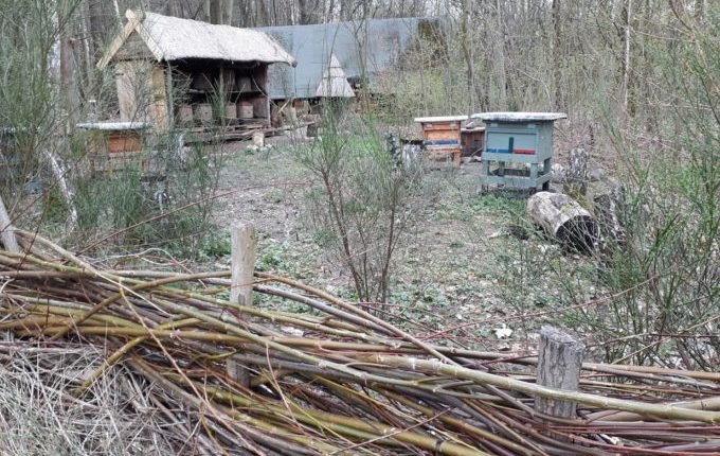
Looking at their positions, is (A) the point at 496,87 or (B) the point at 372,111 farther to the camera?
(A) the point at 496,87

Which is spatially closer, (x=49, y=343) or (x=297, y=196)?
(x=49, y=343)

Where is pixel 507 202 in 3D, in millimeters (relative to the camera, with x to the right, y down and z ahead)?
(2012, -353, 8117)

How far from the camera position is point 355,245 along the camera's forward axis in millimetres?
4918

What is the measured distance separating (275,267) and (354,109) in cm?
170

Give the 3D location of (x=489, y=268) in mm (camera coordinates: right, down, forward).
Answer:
(1089, 342, 5004)

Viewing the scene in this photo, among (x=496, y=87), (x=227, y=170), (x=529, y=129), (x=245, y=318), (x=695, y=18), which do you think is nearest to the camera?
(x=245, y=318)

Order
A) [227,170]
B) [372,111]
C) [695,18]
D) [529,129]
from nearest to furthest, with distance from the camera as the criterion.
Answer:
[695,18], [372,111], [529,129], [227,170]

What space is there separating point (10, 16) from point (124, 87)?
8.80 ft

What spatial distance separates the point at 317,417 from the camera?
186 centimetres

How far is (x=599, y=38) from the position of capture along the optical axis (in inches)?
424

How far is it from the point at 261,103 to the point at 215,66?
1906mm

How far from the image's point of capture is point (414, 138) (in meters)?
10.5

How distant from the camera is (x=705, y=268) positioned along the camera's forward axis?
288 centimetres

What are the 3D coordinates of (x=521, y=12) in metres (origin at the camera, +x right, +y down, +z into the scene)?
(3.71, -4.96, 13.71)

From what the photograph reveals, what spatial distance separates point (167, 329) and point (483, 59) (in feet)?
43.2

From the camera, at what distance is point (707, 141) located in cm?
306

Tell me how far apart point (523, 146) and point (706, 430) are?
6921 mm

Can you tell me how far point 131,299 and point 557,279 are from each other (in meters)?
2.52

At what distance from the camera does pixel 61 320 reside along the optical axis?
2.24 meters

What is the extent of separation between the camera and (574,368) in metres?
1.51

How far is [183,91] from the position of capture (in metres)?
7.14

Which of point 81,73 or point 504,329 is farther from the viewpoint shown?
point 81,73
